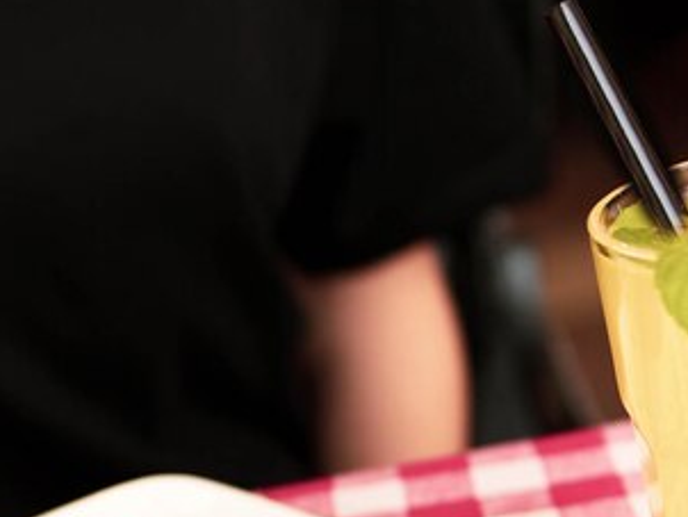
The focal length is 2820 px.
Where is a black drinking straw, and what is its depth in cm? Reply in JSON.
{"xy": [620, 119], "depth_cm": 60.7}
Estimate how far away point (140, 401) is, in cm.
97.0
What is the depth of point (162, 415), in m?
0.971
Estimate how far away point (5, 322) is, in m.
0.938
